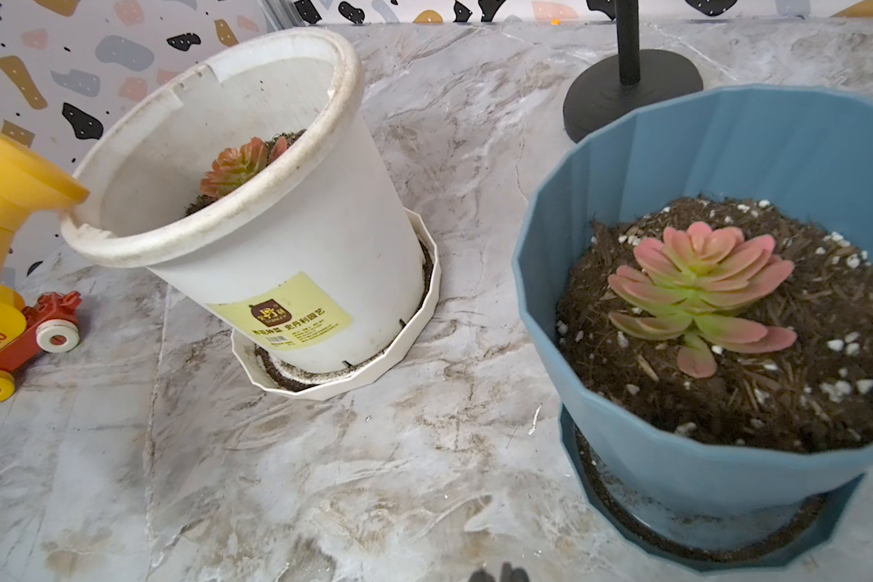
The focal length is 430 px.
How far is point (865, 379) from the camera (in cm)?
14.0
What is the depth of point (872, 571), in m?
0.181
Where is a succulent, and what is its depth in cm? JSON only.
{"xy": [709, 272], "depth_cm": 15.2}
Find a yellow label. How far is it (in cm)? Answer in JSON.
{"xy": [288, 318], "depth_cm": 22.7}
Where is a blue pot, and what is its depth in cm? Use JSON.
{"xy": [859, 168], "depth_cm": 15.3}
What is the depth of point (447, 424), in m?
0.264
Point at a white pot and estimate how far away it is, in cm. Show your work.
Pixel: (301, 256)
Endpoints: (210, 310), (350, 43)
Size in the image = √((350 - 210)² + (310 - 43)²) = 301 px
Real size ≈ 14.3 cm
Distance from the camera = focal length × real size / size in the image = 430 × 14.3 / 301 = 20.4 cm
